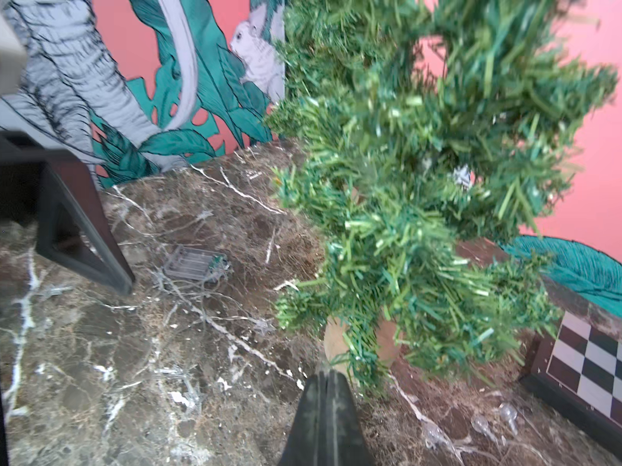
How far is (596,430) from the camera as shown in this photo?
0.276 m

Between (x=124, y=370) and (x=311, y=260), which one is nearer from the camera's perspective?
(x=124, y=370)

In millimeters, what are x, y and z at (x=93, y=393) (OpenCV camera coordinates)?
(-239, 165, 294)

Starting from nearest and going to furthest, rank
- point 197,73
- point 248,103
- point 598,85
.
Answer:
point 598,85, point 197,73, point 248,103

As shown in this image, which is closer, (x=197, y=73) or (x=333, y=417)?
(x=333, y=417)

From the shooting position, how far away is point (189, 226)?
0.498 metres

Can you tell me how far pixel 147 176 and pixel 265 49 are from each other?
0.429m

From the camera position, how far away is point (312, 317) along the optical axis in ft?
0.592

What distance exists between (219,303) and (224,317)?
0.99 inches

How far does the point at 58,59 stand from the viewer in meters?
0.475

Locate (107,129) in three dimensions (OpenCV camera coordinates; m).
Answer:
(-0.421, -0.200, 0.568)

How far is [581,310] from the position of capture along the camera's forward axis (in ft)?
1.353

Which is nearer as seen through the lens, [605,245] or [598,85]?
[598,85]

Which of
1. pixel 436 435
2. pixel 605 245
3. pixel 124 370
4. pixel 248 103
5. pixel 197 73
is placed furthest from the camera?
pixel 248 103

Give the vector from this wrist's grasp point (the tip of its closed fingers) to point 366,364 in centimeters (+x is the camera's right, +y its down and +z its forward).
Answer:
(3.0, 2.4, 6.6)

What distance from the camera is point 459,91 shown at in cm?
12.3

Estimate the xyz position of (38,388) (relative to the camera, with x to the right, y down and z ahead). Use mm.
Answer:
(-298, 160, 295)

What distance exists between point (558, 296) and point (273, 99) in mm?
807

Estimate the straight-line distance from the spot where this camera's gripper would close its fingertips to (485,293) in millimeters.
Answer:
132

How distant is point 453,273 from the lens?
17.2cm

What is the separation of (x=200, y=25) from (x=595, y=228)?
2.765 feet

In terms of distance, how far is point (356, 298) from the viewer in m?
0.165

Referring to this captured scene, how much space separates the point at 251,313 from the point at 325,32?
36.3 cm

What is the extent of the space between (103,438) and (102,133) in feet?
1.759

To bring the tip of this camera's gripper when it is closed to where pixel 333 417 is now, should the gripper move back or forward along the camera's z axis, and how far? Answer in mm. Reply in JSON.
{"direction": "back", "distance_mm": 23}

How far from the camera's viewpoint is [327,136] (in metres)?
0.189

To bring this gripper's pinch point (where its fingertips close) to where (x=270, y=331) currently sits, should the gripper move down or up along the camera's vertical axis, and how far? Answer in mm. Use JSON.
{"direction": "down", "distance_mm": 74}
